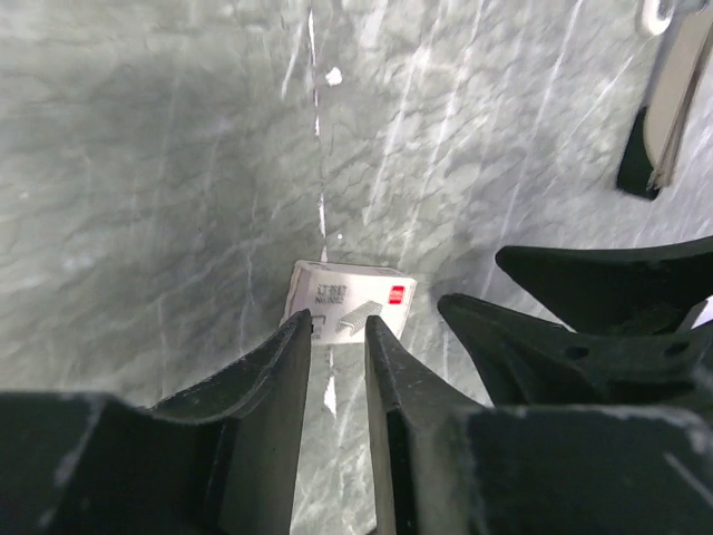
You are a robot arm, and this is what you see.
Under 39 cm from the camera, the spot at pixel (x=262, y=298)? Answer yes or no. yes
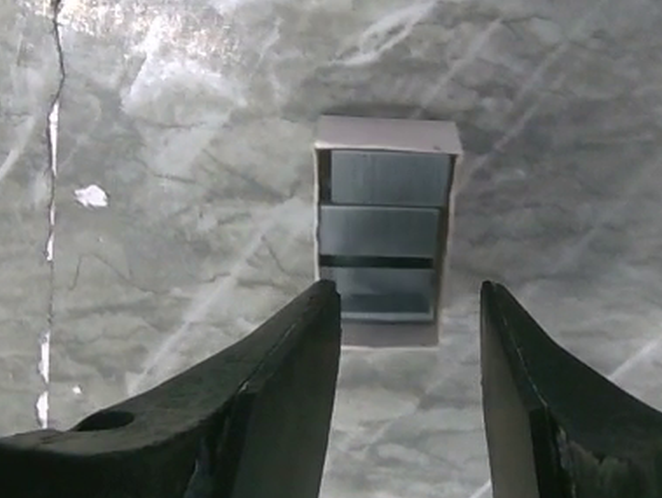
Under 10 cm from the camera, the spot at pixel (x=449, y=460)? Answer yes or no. no
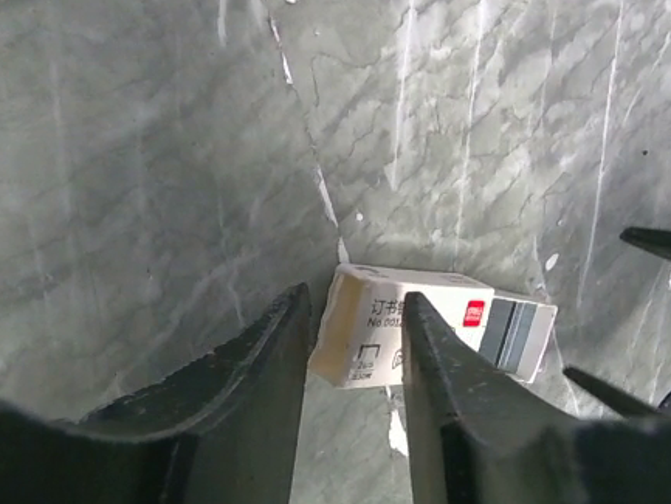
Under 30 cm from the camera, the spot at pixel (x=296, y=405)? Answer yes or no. yes
